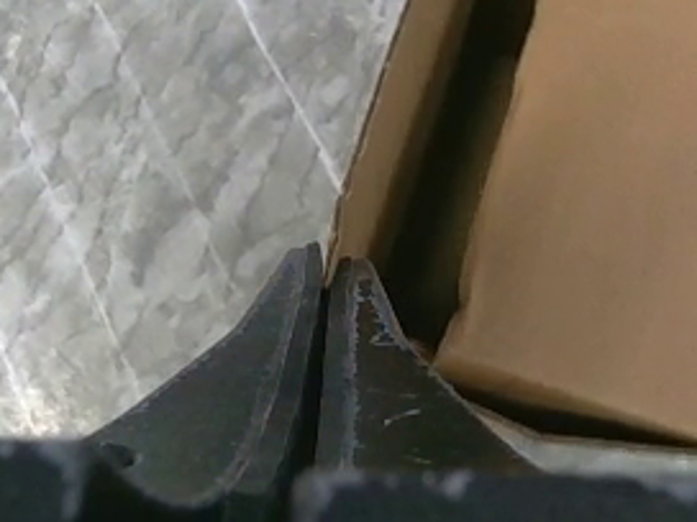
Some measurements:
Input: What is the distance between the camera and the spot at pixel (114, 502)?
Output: Estimated at 4.1 centimeters.
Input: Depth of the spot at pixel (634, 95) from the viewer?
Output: It's roughly 19.8 centimeters from the lens.
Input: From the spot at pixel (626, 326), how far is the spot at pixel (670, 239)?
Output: The distance is about 2.0 centimeters.
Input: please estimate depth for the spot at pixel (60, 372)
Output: Depth: 28.2 centimeters.
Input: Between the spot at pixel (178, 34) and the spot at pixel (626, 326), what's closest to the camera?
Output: That would be the spot at pixel (626, 326).
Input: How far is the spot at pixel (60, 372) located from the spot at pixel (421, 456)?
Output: Estimated: 22.0 centimeters.
